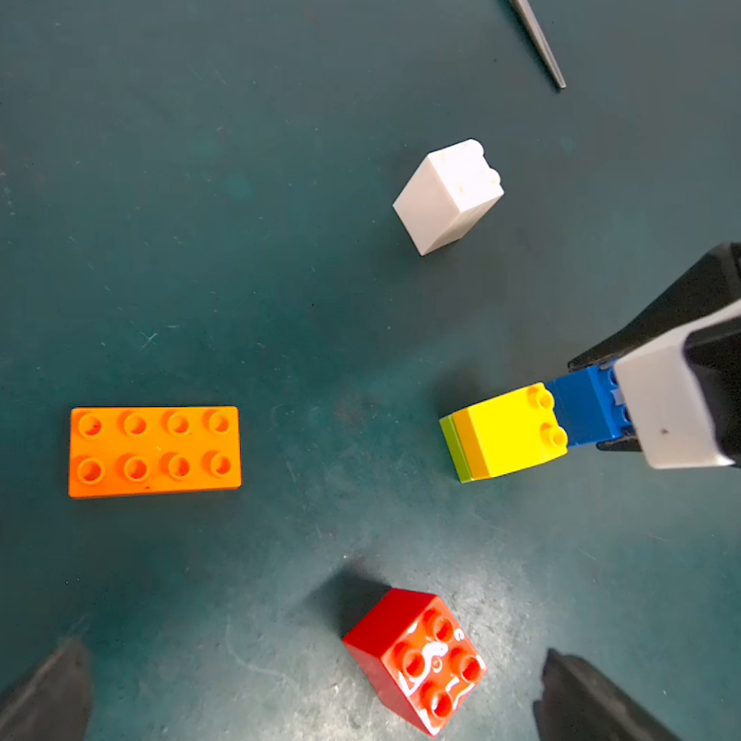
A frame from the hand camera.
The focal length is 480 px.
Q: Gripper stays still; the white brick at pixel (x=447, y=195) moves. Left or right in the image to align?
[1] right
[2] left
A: 2
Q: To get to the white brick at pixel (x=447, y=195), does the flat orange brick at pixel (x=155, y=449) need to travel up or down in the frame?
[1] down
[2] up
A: 2
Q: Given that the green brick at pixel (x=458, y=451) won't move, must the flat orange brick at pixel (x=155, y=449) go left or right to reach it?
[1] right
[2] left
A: 1
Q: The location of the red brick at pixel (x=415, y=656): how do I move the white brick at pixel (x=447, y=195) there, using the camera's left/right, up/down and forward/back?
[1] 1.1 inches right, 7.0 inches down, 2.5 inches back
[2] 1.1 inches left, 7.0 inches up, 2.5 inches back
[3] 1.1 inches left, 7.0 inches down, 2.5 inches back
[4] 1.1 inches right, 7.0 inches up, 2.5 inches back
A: 3
